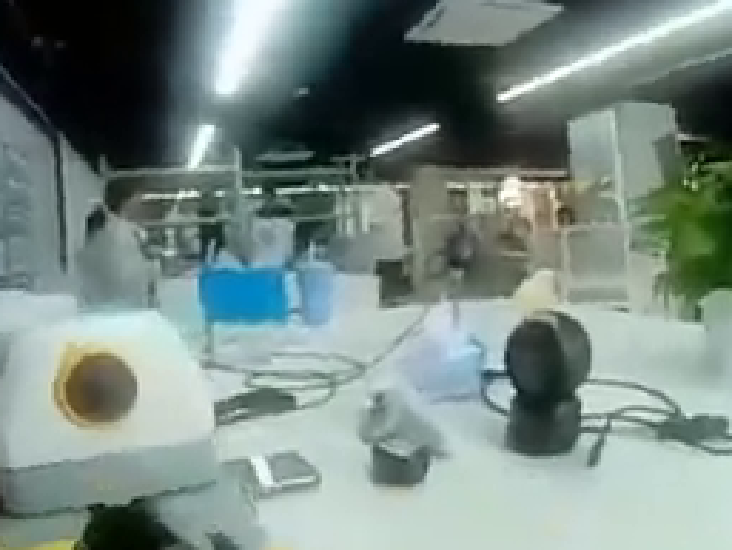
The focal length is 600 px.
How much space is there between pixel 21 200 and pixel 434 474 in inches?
171.92

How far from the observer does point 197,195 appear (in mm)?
5380

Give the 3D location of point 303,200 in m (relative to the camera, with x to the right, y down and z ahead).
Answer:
(-0.558, -0.667, 5.393)

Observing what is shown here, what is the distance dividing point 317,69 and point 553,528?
16.816 ft

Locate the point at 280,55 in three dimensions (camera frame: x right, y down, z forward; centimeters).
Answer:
(-64.4, -181.7, 472.9)

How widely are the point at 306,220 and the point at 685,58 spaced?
3.729 meters

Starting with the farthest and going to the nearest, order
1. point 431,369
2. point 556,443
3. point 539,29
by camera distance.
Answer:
point 539,29, point 431,369, point 556,443

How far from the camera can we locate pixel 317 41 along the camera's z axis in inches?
177.69

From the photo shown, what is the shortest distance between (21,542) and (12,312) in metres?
0.081

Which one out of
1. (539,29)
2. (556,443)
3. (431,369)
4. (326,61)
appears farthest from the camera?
(326,61)

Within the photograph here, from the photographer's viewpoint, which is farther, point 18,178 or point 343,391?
point 18,178

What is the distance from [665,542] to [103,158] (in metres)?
6.038

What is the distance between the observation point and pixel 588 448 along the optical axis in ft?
1.921

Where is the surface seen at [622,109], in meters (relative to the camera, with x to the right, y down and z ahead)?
(2.173, -1.277, 4.491)

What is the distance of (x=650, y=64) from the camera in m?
4.471

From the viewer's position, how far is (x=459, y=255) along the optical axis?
524.8 cm

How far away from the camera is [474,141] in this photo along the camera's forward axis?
5384mm

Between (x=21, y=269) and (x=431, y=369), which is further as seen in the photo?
(x=21, y=269)

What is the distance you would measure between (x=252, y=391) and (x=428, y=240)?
4.520m

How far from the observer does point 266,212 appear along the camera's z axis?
213.48 inches

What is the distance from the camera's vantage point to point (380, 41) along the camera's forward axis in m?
4.579

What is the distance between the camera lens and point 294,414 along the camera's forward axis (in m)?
0.756
